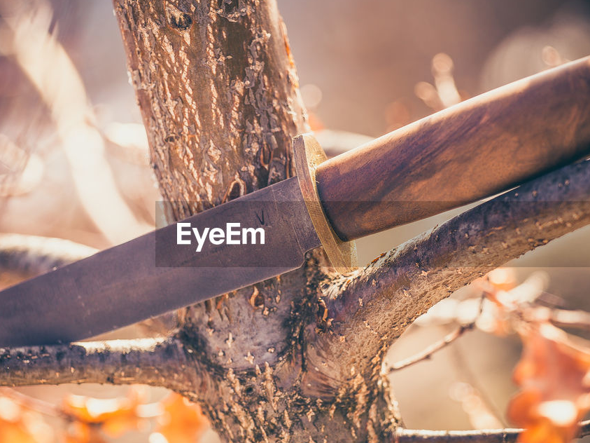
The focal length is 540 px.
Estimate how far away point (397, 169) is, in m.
0.176
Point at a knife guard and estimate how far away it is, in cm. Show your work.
Pixel: (314, 207)
Opposite edges: (296, 136), (344, 273)
Size in pixels = √((344 - 296)² + (273 - 136)²) = 145 px
Physical size ≈ 4.8 cm
Depth = focal length · physical size / size in pixels = 540 · 4.8 / 145 = 17.9 cm
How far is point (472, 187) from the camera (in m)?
0.171
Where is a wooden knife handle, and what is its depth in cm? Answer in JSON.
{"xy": [501, 139], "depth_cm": 16.3}
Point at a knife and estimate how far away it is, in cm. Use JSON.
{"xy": [341, 198], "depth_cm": 18.1}
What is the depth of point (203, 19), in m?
0.192
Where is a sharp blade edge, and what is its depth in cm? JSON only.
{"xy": [145, 275], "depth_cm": 20.6}
